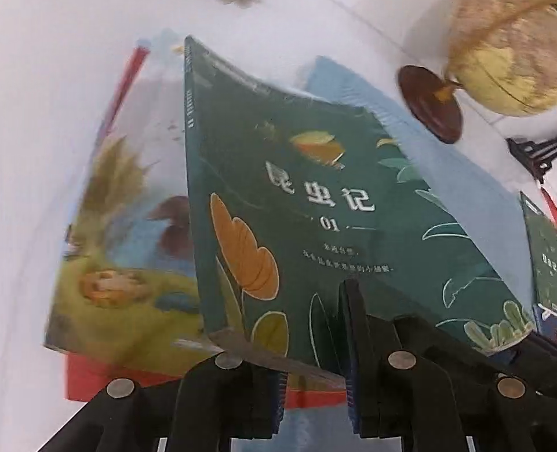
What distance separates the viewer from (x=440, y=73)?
1.707ft

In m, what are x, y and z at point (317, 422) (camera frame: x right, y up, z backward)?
(0.025, -0.140, -0.225)

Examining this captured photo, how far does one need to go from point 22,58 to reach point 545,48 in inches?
19.63

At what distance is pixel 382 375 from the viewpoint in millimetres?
81

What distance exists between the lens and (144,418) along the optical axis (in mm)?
73

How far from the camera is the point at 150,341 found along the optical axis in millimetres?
162

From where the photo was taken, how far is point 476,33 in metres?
0.303

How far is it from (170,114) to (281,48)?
0.203 metres

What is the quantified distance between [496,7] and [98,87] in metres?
0.399

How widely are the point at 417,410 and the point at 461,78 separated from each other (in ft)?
1.377

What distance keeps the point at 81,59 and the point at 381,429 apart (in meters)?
0.306

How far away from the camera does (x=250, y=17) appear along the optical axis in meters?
0.349

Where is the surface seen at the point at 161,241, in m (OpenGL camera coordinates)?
(-0.062, -0.009, -0.182)

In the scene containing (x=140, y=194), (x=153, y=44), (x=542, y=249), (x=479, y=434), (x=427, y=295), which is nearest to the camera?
(x=479, y=434)

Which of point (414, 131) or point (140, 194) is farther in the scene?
point (414, 131)

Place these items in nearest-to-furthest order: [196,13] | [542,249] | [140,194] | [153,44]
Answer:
[140,194], [153,44], [196,13], [542,249]

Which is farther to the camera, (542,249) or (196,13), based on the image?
(542,249)

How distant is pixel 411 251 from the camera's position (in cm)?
17.2

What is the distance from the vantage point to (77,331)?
14.6cm

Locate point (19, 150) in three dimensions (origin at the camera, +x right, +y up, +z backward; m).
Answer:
(-0.179, 0.047, -0.194)

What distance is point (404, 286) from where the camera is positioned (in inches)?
6.15

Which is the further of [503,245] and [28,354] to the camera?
[503,245]

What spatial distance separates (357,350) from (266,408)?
0.028 m
